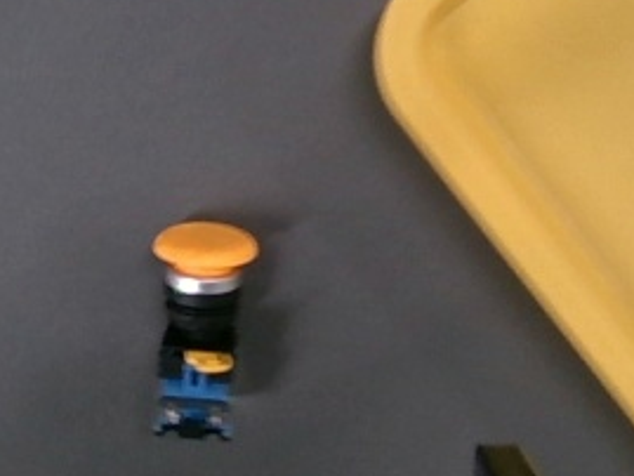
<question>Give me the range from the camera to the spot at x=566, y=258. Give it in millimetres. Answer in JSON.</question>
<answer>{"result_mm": 369}</answer>
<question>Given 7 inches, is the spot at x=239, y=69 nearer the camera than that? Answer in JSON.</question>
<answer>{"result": false}</answer>
